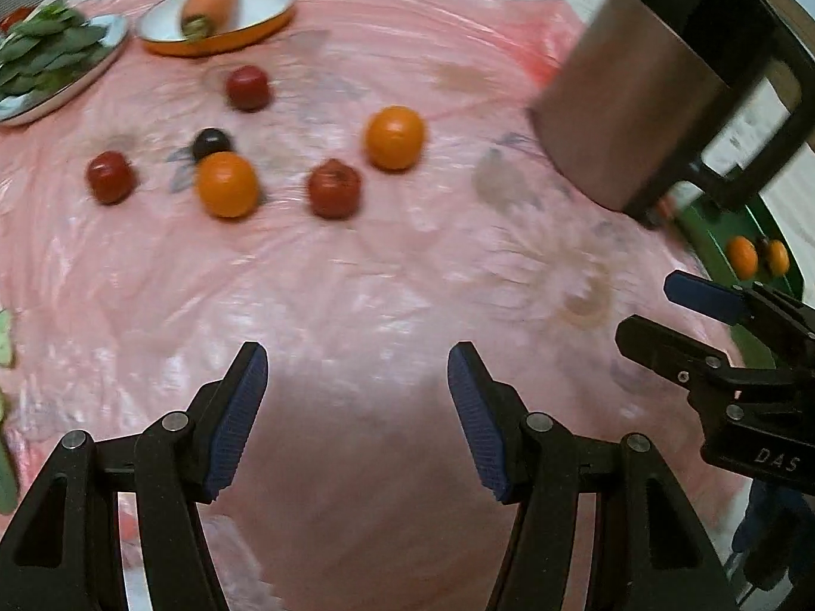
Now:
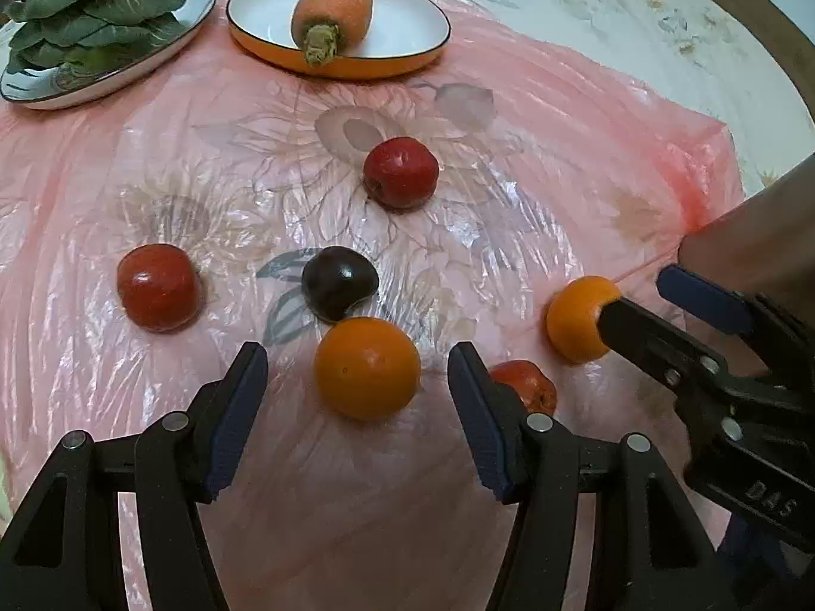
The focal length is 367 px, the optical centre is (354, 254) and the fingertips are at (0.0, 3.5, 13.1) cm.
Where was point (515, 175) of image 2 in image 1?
[338, 72]
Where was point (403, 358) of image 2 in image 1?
[244, 171]
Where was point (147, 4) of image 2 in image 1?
[82, 38]
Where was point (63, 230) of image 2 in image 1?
[51, 171]
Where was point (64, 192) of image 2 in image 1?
[48, 154]
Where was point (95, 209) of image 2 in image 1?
[69, 155]
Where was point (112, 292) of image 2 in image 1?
[83, 191]
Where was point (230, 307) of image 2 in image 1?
[150, 180]
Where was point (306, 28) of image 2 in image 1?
[185, 24]
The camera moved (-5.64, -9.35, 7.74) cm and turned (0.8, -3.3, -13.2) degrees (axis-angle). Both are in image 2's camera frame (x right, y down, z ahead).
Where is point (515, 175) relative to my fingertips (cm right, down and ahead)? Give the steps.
Same point in image 1: (338, 72)
Lens distortion: too large to triangulate
Depth by eye ≈ 19.1 cm
Right of the camera ≈ 9.2 cm
Down from the camera ≈ -4.5 cm
Offset = (right, down, depth) - fingertips = (9.2, -4.5, 19.1) - (0.0, 3.5, 13.1) = (9.2, -8.0, 6.0) cm
Would the fingertips close on that exact spot? no
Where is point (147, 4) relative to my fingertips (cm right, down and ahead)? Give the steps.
Same point in image 1: (82, 38)
Lens distortion: too large to triangulate
Depth by eye ≈ 17.1 cm
Right of the camera ≈ -13.7 cm
Down from the camera ≈ -16.5 cm
Offset = (right, down, depth) - fingertips = (-13.7, -16.5, 17.1) - (0.0, 3.5, 13.1) = (-13.7, -20.0, 4.0) cm
Would the fingertips close on that exact spot? no
